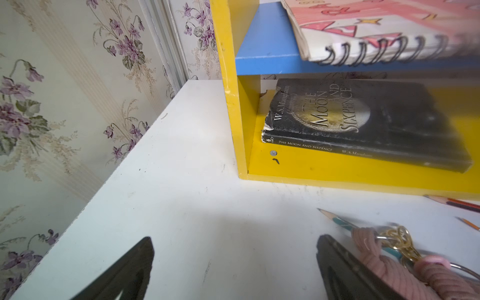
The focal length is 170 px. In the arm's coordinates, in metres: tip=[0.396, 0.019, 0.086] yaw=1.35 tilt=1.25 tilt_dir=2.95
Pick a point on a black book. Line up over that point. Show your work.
Black book: at (379, 120)
Going straight down, the gripper lands at: (245, 275)
Error right in the image ≈ 0.185 m
Error up in the image ≈ 0.149 m
Image right, in the arm's axes = (cos(yaw), sin(yaw)) = (cos(1.35), sin(1.35)) = (0.219, 0.976)
Image up, in the arm's axes = (-sin(yaw), cos(yaw)) = (-0.976, 0.219)
Move = error right × image right + error up × image up = 0.185 × (0.219, 0.976) + 0.149 × (-0.976, 0.219) = (-0.105, 0.213) m
New position = tip + move = (0.396, 0.019) + (-0.105, 0.213) = (0.291, 0.232) m
Distance to move = √((-0.105)² + 0.213²) = 0.237 m
Lined up to begin with (within 0.02 m)? 0.237 ≥ 0.02, so no
